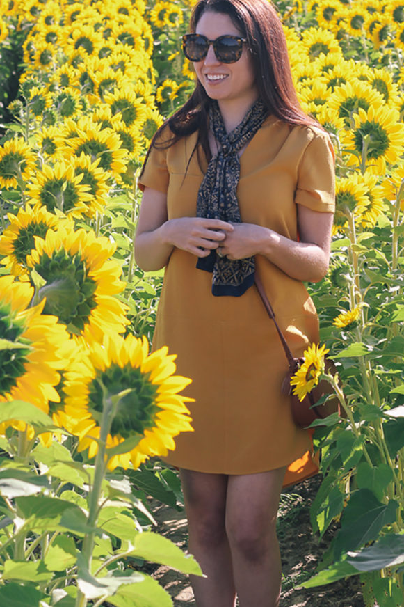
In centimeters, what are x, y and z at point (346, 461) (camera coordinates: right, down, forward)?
(36, 39, 238)

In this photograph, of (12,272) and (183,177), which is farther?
(183,177)

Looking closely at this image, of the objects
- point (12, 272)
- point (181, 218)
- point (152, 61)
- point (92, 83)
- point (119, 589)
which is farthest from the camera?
point (152, 61)

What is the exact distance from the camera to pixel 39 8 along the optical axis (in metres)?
13.5

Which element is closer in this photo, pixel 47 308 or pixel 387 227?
pixel 47 308

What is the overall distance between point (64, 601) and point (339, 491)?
4.36 feet

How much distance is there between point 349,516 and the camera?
83.6 inches

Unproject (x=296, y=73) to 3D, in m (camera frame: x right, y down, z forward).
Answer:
(0.46, -1.13, 4.80)

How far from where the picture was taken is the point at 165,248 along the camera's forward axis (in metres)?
2.56

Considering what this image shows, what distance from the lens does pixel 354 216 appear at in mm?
2960

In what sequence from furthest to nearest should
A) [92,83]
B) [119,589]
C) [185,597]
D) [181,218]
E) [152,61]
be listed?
[152,61], [92,83], [185,597], [181,218], [119,589]

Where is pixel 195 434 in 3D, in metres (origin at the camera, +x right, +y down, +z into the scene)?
(-0.02, 0.34, 2.47)

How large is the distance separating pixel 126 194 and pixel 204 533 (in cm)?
214

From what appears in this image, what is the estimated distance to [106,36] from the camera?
907 centimetres

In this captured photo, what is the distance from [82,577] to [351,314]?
1.47 m

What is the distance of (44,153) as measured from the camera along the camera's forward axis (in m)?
4.01

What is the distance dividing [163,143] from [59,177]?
1.10ft

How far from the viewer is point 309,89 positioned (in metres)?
4.23

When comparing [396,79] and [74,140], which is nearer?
[74,140]

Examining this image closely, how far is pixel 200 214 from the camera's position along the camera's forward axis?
2.51m

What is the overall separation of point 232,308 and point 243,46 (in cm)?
66

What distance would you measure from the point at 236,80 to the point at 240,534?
115 centimetres

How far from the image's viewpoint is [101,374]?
121cm
